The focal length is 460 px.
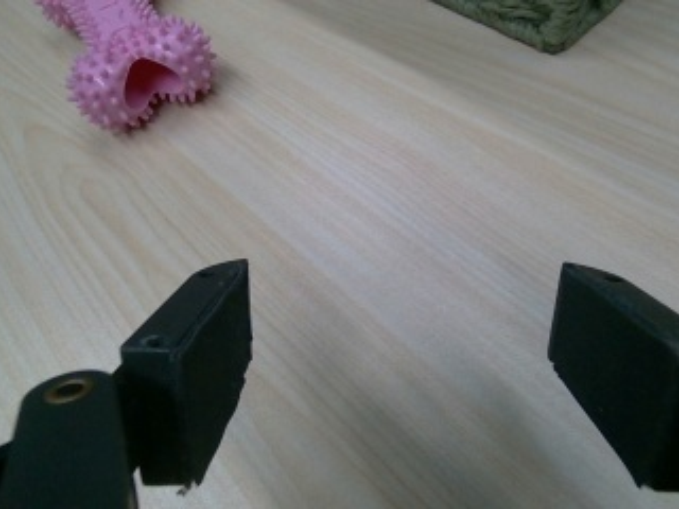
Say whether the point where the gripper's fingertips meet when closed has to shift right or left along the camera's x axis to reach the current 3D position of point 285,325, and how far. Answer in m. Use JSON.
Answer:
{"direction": "left", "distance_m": 0.029}

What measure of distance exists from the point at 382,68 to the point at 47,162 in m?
0.146

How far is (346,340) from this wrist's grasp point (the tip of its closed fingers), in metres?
0.034

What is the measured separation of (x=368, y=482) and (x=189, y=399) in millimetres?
70

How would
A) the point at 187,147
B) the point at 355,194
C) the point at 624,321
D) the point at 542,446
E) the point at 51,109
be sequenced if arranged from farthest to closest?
the point at 51,109 → the point at 187,147 → the point at 355,194 → the point at 542,446 → the point at 624,321

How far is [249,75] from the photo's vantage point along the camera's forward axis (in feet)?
0.674

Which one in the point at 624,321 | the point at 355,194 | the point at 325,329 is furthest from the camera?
the point at 355,194

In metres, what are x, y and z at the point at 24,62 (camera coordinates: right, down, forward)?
(-0.158, -0.096, 0.235)

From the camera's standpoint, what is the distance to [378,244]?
0.152m

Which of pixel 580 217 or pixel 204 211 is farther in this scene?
pixel 204 211

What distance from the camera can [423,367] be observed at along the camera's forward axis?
0.130 metres

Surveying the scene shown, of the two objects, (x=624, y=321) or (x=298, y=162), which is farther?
(x=298, y=162)

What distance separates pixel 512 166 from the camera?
160 millimetres

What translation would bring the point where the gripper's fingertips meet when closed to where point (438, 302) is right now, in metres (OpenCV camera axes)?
(0.017, 0.008, 0.028)

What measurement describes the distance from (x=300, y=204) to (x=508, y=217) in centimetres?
7.1

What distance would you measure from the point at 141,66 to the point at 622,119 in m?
0.187

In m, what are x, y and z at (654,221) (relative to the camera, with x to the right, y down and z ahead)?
(0.100, -0.010, 0.142)

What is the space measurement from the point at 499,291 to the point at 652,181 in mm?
67

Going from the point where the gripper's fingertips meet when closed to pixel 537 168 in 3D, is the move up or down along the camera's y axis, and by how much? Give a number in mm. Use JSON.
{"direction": "up", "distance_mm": 37}

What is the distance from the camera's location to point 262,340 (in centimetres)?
14.2

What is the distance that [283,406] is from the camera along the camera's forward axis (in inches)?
5.14

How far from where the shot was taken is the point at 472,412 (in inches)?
4.81

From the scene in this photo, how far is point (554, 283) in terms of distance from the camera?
5.41 inches

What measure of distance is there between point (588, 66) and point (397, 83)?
0.248 ft

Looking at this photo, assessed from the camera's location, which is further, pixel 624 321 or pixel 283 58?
pixel 283 58

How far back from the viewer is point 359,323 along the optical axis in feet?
0.459

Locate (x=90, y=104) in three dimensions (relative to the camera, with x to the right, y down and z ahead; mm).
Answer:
(-95, -57, 178)
